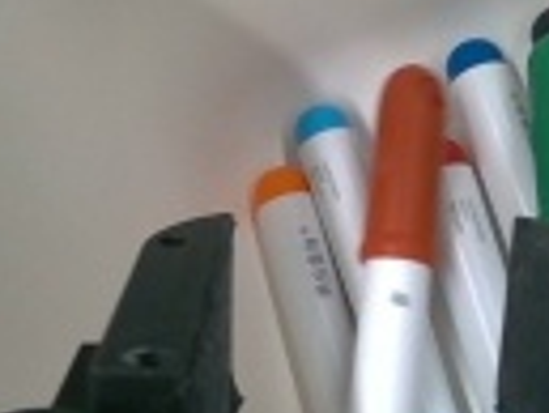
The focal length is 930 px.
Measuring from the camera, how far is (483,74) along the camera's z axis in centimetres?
21.8

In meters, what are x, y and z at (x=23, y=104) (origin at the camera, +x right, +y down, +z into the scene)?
(-0.038, -0.016, 0.142)

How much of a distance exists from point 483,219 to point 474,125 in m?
0.02

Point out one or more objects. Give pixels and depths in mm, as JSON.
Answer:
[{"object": "cream plastic bin", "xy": [19, 138], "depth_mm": 138}]

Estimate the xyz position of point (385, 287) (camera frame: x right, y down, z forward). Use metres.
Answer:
(0.024, 0.017, 0.198)

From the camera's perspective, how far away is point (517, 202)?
207 millimetres

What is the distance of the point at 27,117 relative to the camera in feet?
0.46

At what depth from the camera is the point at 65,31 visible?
15.9cm

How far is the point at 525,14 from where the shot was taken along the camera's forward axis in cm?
22.1

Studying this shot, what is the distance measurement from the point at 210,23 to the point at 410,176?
2.16 inches

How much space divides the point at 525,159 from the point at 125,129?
9.3cm

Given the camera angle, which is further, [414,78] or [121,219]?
[414,78]

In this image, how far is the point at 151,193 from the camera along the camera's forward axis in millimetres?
175

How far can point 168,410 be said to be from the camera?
73 millimetres

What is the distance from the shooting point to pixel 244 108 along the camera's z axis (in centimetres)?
21.8

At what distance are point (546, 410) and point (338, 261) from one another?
12.5 cm
